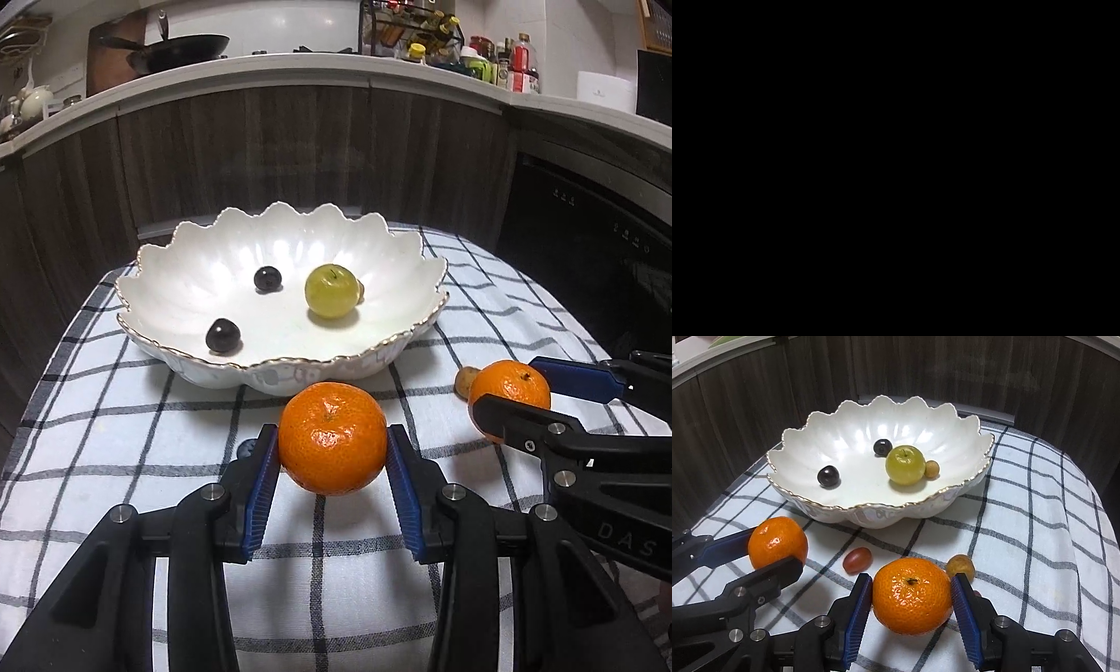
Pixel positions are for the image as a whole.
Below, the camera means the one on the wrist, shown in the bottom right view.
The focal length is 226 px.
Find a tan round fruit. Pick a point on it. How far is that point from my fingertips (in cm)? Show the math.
Where the fingertips would meet: at (913, 580), depth: about 12.9 cm
Tan round fruit: at (959, 565), depth: about 18.1 cm
Ahead = object depth - fingertip depth = 18.1 - 12.9 = 5.2 cm
Right of the fingertips: about 3.9 cm
Down from the fingertips: about 0.3 cm
Straight-line distance = sqrt(ahead^2 + right^2 + down^2) = sqrt(5.2^2 + 3.9^2 + 0.3^2) = 6.5 cm
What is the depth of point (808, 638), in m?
0.07
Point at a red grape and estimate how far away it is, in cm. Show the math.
Pixel: (857, 558)
Edge pixels: (843, 567), (872, 554)
Size in pixels = sqrt((872 - 843)^2 + (567 - 554)^2) = 32 px
True size: about 2.9 cm
Depth = focal length * true size / size in pixels = 226 * 2.9 / 32 = 20.5 cm
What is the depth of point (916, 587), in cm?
10.9
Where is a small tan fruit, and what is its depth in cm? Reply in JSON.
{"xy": [931, 469], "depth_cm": 28.1}
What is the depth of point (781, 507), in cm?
26.7
